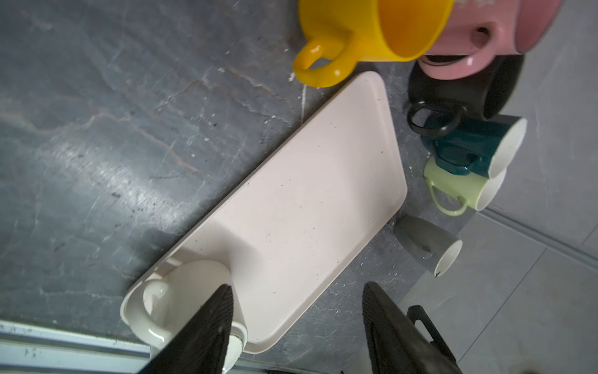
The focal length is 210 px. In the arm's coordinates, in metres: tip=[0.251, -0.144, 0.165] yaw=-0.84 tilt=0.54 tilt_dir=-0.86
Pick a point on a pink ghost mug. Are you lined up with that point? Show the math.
Pink ghost mug: pixel (491, 27)
Going straight down, the gripper lands at: (217, 167)
Gap right in the picture ~ 0.218 m
Gap up in the picture ~ 0.112 m
Picture right, in the arm's axes = (cos(yaw), sin(yaw)) = (cos(-0.84), sin(-0.84)) = (0.667, -0.745)
Picture up, in the arm's axes = (-sin(yaw), cos(yaw)) = (0.745, 0.667)
Move = gap right * picture right + gap up * picture up = 0.218 * (0.667, -0.745) + 0.112 * (0.745, 0.667) = (0.229, -0.088) m
New position = tip + move = (0.251, -0.144) + (0.229, -0.088) = (0.480, -0.232) m
Distance to move = sqrt(0.229**2 + (-0.088)**2) = 0.245 m
Lined up (within 0.02 m)? 0.245 >= 0.02, so no
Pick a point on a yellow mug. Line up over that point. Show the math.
Yellow mug: pixel (353, 31)
Going straight down, the gripper lands at: (217, 167)
Gap right in the picture ~ 0.090 m
Gap up in the picture ~ 0.105 m
Picture right, in the arm's axes = (cos(yaw), sin(yaw)) = (cos(-0.84), sin(-0.84)) = (0.667, -0.745)
Picture up, in the arm's axes = (-sin(yaw), cos(yaw)) = (0.745, 0.667)
Move = gap right * picture right + gap up * picture up = 0.090 * (0.667, -0.745) + 0.105 * (0.745, 0.667) = (0.138, 0.003) m
New position = tip + move = (0.251, -0.144) + (0.138, 0.003) = (0.389, -0.141) m
Distance to move = sqrt(0.138**2 + 0.003**2) = 0.138 m
Lined up before moving (within 0.02 m)? 0.138 >= 0.02, so no
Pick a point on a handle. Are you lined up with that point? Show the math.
Handle: pixel (327, 75)
Going straight down, the gripper lands at: (217, 167)
Gap right in the picture ~ 0.072 m
Gap up in the picture ~ 0.079 m
Picture right, in the arm's axes = (cos(yaw), sin(yaw)) = (cos(-0.84), sin(-0.84)) = (0.667, -0.745)
Picture up, in the arm's axes = (-sin(yaw), cos(yaw)) = (0.745, 0.667)
Move = gap right * picture right + gap up * picture up = 0.072 * (0.667, -0.745) + 0.079 * (0.745, 0.667) = (0.107, -0.001) m
New position = tip + move = (0.251, -0.144) + (0.107, -0.001) = (0.358, -0.145) m
Distance to move = sqrt(0.107**2 + (-0.001)**2) = 0.107 m
Lined up (within 0.02 m)? 0.107 >= 0.02, so no
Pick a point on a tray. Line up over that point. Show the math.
Tray: pixel (304, 213)
Going straight down, the gripper lands at: (217, 167)
Gap right in the picture ~ 0.103 m
Gap up in the picture ~ -0.091 m
Picture right, in the arm's axes = (cos(yaw), sin(yaw)) = (cos(-0.84), sin(-0.84)) = (0.667, -0.745)
Picture up, in the arm's axes = (-sin(yaw), cos(yaw)) = (0.745, 0.667)
Move = gap right * picture right + gap up * picture up = 0.103 * (0.667, -0.745) + (-0.091) * (0.745, 0.667) = (0.001, -0.137) m
New position = tip + move = (0.251, -0.144) + (0.001, -0.137) = (0.252, -0.281) m
Distance to move = sqrt(0.001**2 + (-0.137)**2) = 0.137 m
Lined up before moving (within 0.02 m)? 0.137 >= 0.02, so no
